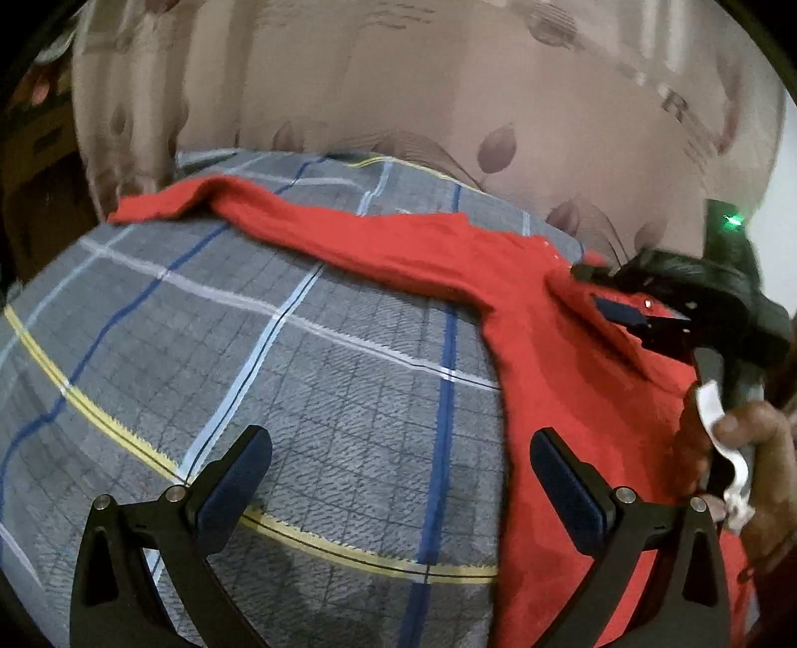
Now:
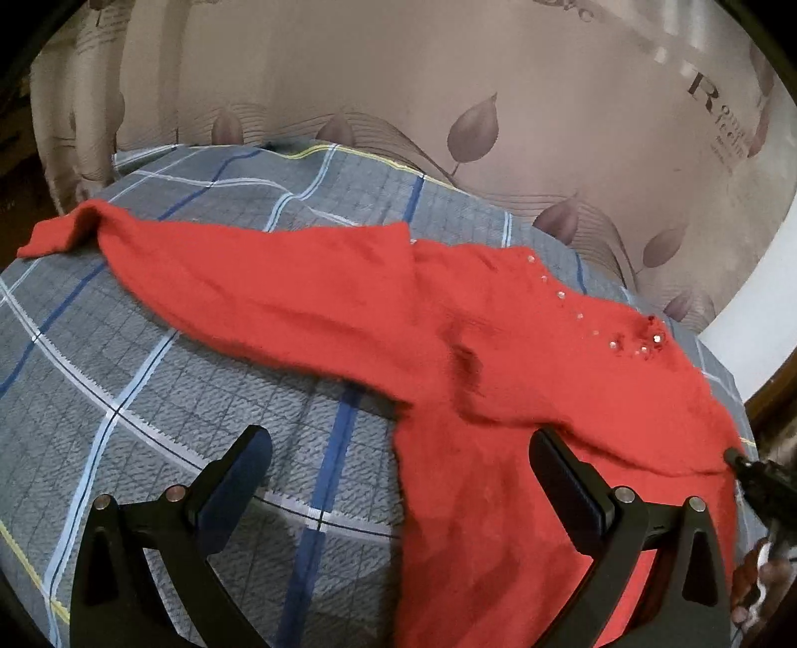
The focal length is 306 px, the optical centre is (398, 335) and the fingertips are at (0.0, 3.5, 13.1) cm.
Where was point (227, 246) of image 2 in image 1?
[344, 221]
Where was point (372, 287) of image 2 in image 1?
[453, 247]
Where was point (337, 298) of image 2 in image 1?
[433, 253]
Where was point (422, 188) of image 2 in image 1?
[460, 192]
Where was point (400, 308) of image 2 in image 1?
[472, 259]
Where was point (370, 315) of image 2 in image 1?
[455, 261]
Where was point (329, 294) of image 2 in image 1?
[427, 251]
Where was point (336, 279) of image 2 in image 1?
[430, 243]
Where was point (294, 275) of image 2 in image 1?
[400, 240]
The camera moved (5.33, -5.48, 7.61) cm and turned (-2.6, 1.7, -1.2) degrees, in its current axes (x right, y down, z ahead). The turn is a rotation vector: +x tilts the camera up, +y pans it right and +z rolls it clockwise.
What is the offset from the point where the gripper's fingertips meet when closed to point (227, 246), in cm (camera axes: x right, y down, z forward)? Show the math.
Match in image 1: (344, 221)
Lens distortion: too large to triangulate
Depth by eye ≈ 16.1 cm
Right of the camera ≈ -10.4 cm
Down from the camera ≈ -5.4 cm
From the fingertips = (right, down, depth) - fingertips = (-10.4, -5.4, 16.1) - (0.0, 3.5, 13.1) = (-10.4, -8.9, 3.0) cm
Is that point where the fingertips would close? no
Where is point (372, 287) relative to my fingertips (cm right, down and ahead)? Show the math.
Match in image 1: (453, 247)
Lens distortion: small
Corrected for the turn = (453, 247) rotated by (2.6, -1.7, 1.2) degrees = (446, 233)
Parallax in x = 446 - 372 = 74 px
Pixels from centre = 446 - 398 = 48 px
Depth = (focal length × move right - pixels from centre × move ahead) / parallax = (306 × 5.33 - 48 × 7.61) / 74 = (1630.98 - 365.28) / 74 = 1265.7 / 74 = 17.1 cm
Right of the camera = (x - centre x) × depth / focal length = (372 - 398) × 17.1 / 306 = -1.5 cm
Down from the camera = (y - centre y) × depth / focal length = (287 - 335) × 17.1 / 306 = -2.7 cm
From the fingertips = (right, down, depth) - fingertips = (-1.5, -2.7, 17.1) - (0.0, 3.5, 13.1) = (-1.5, -6.2, 4.0) cm
Is that point where the fingertips would close? no
